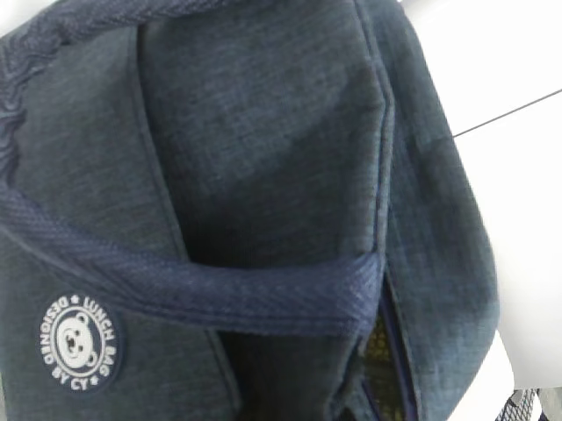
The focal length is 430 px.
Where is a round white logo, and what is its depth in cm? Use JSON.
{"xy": [79, 344], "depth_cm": 14.9}
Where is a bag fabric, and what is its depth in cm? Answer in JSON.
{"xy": [225, 136], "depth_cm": 12.8}
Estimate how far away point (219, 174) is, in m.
0.131
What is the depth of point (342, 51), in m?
0.115
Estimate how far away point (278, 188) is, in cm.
12.5
